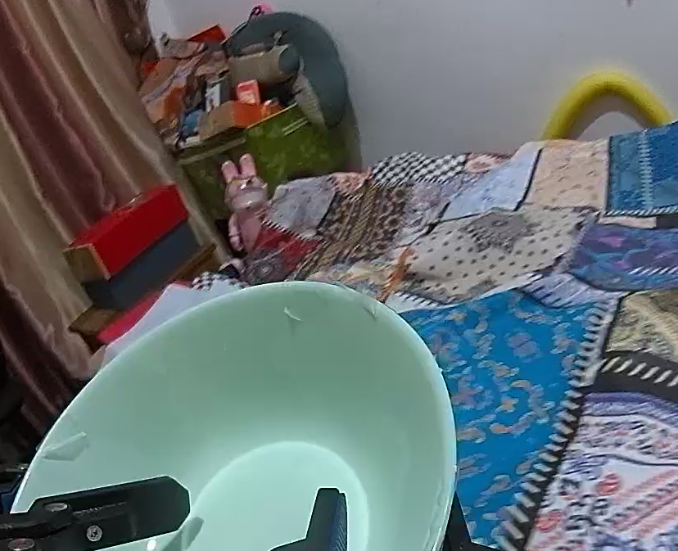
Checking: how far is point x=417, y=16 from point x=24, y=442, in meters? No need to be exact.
1.90 m
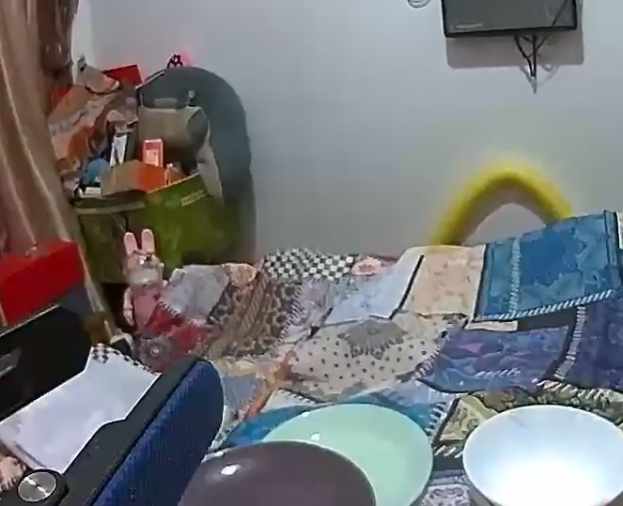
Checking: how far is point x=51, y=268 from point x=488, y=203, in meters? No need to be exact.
1.26 m
